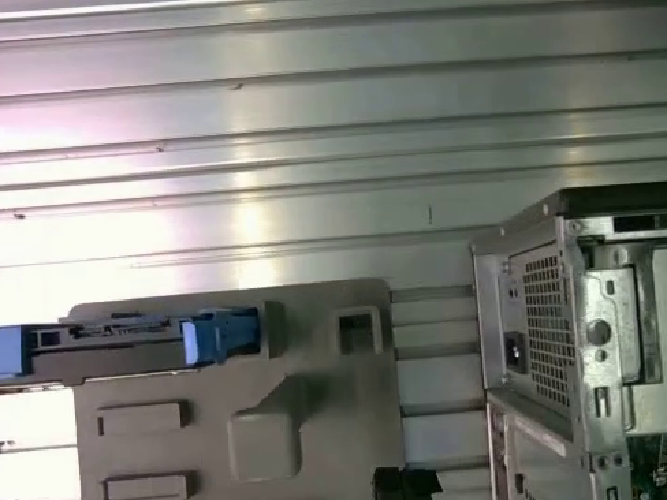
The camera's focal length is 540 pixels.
So how far is the point at <483, 150> from the point at <525, 221>? [millimeters]
145
For the log: distance between the point at <453, 435> and the point at <377, 375>? [millimeters]
67
Estimate the camera's range to the point at <470, 194>. [millimeters]
378
which is deeper the point at <525, 221> or the point at <377, 375>
point at <377, 375>
Depth of the point at <300, 362> from the viewer? [millimeters]
364
What distance separates the point at <483, 150> from the camera? [millimeters]
381
